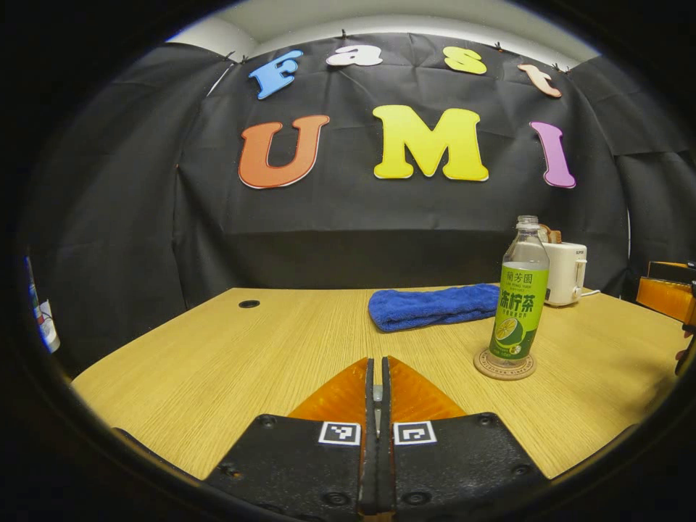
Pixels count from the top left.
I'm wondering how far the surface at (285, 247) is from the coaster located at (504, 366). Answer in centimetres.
~60.8 cm
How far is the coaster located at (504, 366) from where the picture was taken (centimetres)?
20.4 cm.
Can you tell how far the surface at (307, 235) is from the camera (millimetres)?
Around 637 mm.
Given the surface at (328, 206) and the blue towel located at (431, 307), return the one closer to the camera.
It's the blue towel located at (431, 307).
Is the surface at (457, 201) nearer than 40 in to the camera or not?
Yes
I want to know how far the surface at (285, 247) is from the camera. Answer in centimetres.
The depth is 65.1 cm.
